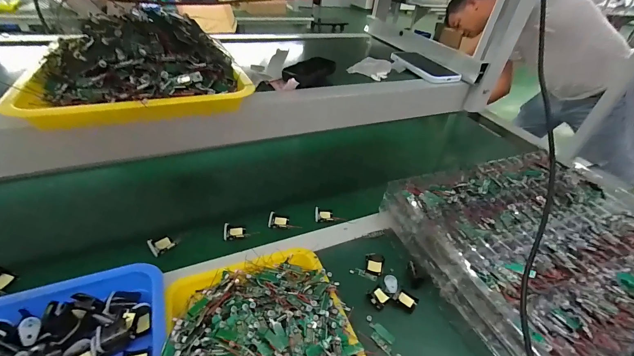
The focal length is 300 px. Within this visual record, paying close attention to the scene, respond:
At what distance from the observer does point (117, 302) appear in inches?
18.45

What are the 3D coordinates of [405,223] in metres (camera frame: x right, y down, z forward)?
(0.177, 0.091, 0.603)

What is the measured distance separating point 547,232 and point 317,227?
0.455 m

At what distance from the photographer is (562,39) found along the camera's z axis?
52.61 inches

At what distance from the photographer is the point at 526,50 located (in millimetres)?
1326

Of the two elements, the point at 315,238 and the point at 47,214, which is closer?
the point at 315,238

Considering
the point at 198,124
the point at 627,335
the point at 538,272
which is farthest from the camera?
the point at 198,124

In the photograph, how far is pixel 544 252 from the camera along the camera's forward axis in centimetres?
53.2

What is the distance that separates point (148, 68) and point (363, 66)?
14.36 inches

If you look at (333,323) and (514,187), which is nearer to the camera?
(333,323)

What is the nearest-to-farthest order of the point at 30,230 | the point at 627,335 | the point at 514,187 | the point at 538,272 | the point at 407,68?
the point at 627,335 → the point at 538,272 → the point at 407,68 → the point at 514,187 → the point at 30,230

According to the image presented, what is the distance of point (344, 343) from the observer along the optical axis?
1.431 feet

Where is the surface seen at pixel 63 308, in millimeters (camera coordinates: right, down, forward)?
(-378, 194, 449)

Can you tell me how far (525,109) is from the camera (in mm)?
1586

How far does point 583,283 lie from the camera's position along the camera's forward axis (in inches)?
18.88

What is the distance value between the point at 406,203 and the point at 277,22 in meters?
2.466

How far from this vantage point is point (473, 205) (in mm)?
606

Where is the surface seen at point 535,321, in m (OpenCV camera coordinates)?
(0.307, 0.201, 0.421)

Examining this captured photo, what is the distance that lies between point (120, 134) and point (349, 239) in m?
0.675

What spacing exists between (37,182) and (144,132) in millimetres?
278

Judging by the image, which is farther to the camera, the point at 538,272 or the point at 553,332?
the point at 538,272

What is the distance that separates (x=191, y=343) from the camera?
0.400 meters

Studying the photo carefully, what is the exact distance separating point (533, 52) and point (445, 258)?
1.257 m
